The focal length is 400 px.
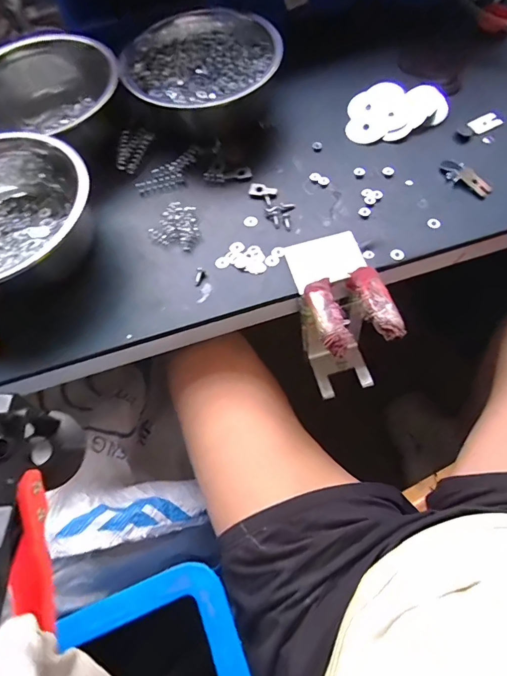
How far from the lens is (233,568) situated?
0.41m

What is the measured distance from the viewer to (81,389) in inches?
21.73

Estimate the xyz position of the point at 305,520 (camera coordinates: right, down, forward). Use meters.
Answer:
(0.052, 0.177, 0.395)

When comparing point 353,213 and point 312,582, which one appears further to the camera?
point 353,213

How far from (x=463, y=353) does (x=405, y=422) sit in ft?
0.62

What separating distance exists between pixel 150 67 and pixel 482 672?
0.68 metres

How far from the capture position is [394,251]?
405mm

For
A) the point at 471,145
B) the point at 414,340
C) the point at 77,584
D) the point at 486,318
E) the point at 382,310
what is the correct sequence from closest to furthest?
the point at 382,310, the point at 471,145, the point at 77,584, the point at 486,318, the point at 414,340

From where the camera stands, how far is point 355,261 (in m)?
0.40

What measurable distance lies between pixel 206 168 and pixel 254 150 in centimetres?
6.4

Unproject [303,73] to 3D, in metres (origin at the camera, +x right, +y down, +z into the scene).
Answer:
(0.065, -0.345, 0.503)

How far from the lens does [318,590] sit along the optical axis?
14.95 inches

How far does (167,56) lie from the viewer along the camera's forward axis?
50.5cm

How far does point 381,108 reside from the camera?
0.48m

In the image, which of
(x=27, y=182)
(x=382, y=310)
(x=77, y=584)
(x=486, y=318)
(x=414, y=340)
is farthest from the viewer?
(x=414, y=340)

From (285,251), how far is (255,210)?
0.07 m

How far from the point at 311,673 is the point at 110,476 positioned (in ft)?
0.97

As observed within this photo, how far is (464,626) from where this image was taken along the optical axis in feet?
0.98

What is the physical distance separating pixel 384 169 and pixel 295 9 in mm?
277

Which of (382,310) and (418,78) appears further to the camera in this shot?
(418,78)

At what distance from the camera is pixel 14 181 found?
403mm

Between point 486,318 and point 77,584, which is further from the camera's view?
point 486,318

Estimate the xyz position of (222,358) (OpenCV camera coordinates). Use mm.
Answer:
(-33, 21, 455)
